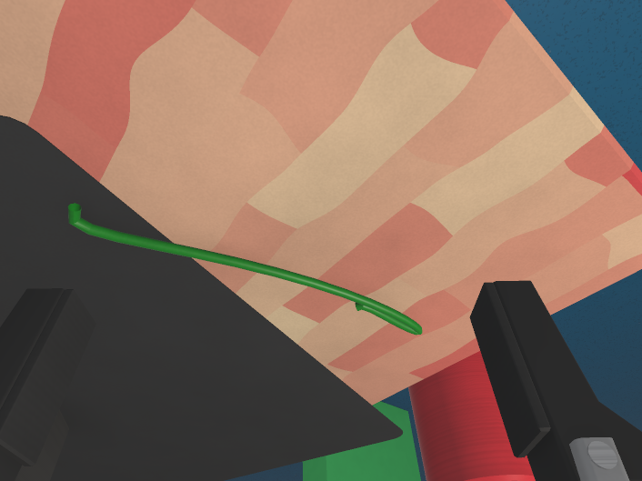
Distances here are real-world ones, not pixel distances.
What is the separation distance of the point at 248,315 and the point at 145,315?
0.140ft

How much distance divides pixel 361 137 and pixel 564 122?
0.188 ft

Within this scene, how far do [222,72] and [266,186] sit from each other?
3.7 cm

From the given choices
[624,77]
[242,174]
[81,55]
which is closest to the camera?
[81,55]

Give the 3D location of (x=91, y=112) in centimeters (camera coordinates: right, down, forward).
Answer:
(-6.1, -3.4, 11.2)

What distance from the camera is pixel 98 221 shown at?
0.138 meters

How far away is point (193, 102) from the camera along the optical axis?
111 mm

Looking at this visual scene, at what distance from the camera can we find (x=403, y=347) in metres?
0.203

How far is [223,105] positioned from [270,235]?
0.049 meters

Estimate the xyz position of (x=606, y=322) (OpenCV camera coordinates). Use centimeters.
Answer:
(110.2, 31.6, 163.5)

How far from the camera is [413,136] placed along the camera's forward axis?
0.121 metres

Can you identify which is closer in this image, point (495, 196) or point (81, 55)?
point (81, 55)

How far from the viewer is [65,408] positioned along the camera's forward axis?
233 millimetres

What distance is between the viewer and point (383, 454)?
185.6 centimetres

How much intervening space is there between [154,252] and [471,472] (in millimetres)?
277

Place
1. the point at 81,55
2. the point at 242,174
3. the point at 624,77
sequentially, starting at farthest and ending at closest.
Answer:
the point at 624,77 → the point at 242,174 → the point at 81,55

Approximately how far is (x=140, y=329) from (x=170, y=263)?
4.8cm

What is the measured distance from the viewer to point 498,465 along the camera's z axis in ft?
0.979

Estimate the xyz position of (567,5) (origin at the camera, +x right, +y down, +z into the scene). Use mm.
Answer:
(482, -460, 827)

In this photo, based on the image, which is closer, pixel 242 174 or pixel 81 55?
pixel 81 55

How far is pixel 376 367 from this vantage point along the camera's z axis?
8.48 inches

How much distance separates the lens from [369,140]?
121 mm
